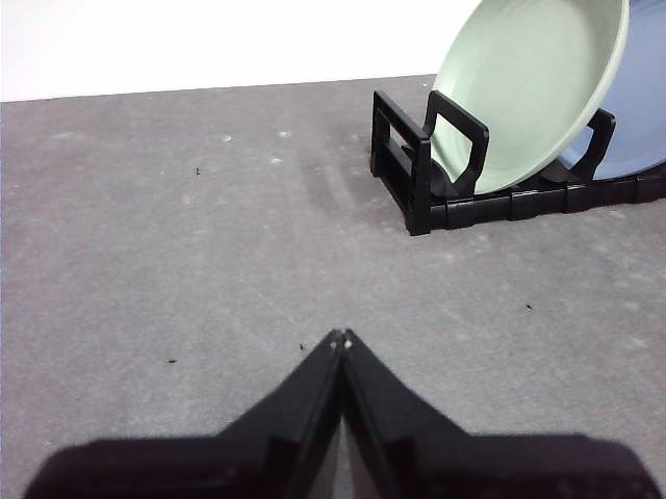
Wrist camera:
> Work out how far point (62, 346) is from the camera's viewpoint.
Maybe 0.272 m.
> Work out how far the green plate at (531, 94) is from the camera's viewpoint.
Maybe 0.373 m.
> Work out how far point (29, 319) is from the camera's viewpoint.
Maybe 0.290 m.
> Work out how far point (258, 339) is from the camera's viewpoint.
Maybe 0.277 m.
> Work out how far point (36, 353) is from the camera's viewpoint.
Maybe 0.268 m.
